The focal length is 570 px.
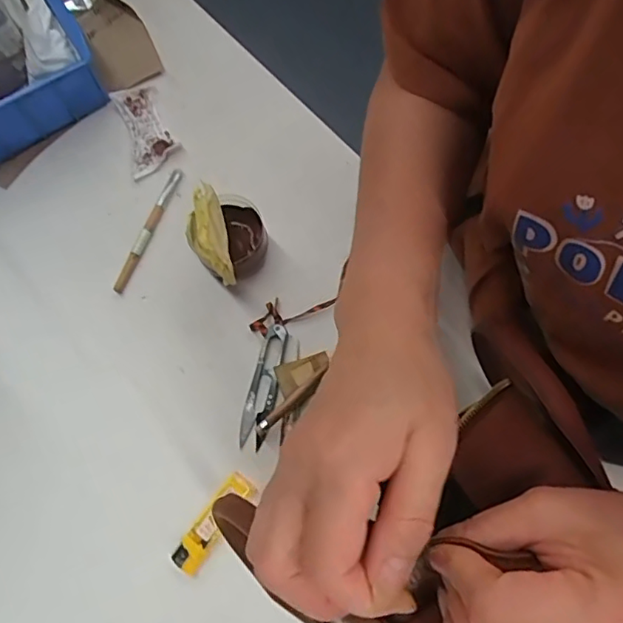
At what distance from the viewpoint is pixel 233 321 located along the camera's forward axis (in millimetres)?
492

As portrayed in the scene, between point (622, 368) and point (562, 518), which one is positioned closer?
point (562, 518)

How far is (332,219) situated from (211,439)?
0.220m

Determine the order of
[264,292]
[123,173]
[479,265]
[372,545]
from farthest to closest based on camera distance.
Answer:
[123,173] → [264,292] → [479,265] → [372,545]

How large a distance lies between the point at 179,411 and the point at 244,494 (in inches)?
3.45

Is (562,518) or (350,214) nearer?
(562,518)

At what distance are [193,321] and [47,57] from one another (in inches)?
11.43

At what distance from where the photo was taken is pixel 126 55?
584 millimetres

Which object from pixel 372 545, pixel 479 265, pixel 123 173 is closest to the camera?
pixel 372 545

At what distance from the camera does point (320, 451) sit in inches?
8.34

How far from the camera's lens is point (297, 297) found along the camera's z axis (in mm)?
486

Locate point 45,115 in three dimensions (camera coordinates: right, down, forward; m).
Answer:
(-0.256, -0.188, 0.541)

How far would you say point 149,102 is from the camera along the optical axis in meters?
0.564

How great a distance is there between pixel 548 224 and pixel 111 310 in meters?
0.383

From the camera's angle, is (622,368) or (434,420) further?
(622,368)

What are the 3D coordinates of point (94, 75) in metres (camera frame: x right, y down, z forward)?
(-0.205, -0.224, 0.534)

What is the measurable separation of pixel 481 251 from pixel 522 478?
0.574 feet

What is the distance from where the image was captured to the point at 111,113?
0.567 meters

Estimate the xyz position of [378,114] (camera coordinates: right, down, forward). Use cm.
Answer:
(4.2, -12.4, 35.6)

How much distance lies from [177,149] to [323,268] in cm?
19.0

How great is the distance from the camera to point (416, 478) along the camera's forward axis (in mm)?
213

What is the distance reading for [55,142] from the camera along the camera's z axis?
563mm

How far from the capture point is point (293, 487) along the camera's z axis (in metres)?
0.221
